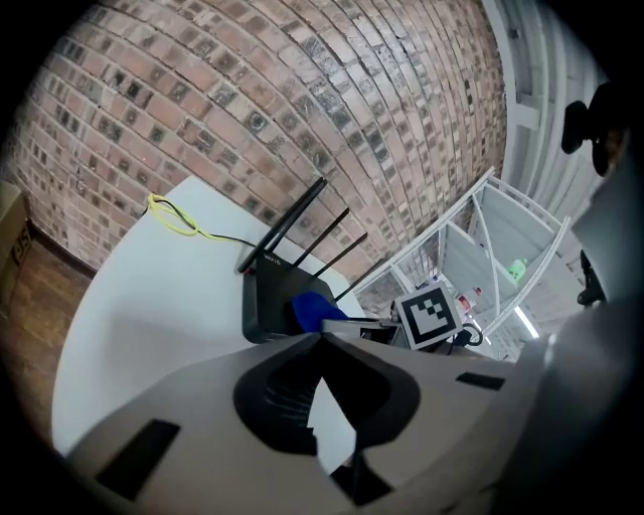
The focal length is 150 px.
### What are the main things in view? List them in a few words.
White table, black router, yellow cable, brick wall, white shelf, square black-and-white marker

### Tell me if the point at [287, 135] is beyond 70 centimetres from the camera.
No

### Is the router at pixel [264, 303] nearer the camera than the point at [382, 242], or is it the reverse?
The router at pixel [264, 303]

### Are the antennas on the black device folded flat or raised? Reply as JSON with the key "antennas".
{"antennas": "raised"}

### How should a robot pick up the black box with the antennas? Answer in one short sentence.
Grip it by the sides of its body, not the antennas, and watch for any attached cable.

